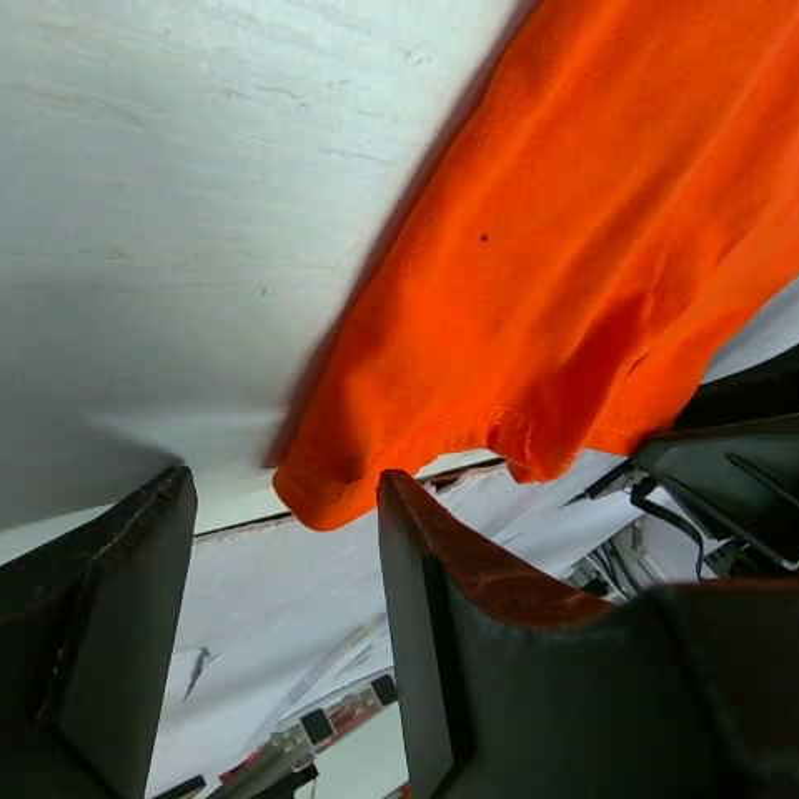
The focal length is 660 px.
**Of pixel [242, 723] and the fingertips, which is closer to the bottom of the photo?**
pixel [242, 723]

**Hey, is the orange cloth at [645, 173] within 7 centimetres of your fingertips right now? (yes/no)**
no

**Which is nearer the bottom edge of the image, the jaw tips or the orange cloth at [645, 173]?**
the jaw tips

